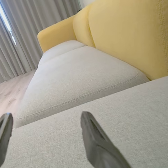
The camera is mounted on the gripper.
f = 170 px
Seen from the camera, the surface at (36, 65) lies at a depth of 3.669 m.
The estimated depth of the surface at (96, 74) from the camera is 0.733 m.
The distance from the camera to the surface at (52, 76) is 0.927 m.
